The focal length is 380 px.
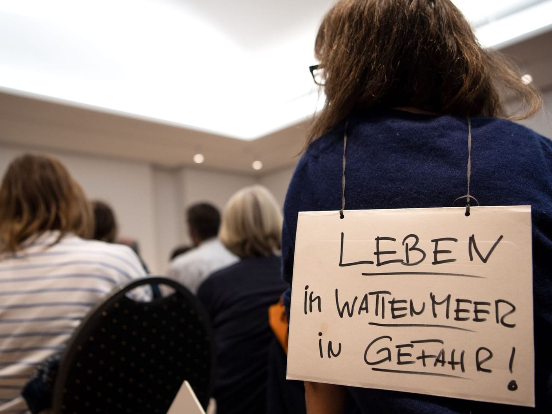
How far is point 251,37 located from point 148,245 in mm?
2856

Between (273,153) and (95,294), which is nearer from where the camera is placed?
(95,294)

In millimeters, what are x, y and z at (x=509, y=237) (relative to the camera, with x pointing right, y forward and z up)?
(218, 350, -28)

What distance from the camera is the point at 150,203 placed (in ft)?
15.9

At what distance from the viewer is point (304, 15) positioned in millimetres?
2705

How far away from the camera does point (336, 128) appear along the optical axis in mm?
529

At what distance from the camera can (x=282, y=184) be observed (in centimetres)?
567

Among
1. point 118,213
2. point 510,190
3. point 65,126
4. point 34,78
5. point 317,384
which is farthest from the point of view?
point 118,213

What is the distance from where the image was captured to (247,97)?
3.72 meters

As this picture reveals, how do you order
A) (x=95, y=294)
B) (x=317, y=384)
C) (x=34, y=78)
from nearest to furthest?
1. (x=317, y=384)
2. (x=95, y=294)
3. (x=34, y=78)

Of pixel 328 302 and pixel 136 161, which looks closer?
pixel 328 302

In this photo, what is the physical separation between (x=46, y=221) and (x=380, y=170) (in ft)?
3.20

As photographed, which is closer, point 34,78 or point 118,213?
point 34,78

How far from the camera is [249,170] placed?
5.70 m

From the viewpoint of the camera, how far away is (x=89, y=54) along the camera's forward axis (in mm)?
2903

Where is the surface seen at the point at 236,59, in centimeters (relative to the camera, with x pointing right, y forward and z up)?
(-34, 327, 126)

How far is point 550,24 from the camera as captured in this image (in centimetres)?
216

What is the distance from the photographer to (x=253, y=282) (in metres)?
1.34

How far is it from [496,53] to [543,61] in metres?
2.66

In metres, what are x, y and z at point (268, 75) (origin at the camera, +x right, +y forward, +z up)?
(-0.06, 3.43, 1.18)

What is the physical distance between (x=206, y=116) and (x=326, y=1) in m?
1.67

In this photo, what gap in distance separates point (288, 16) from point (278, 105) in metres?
1.02

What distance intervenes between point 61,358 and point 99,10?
2645 millimetres
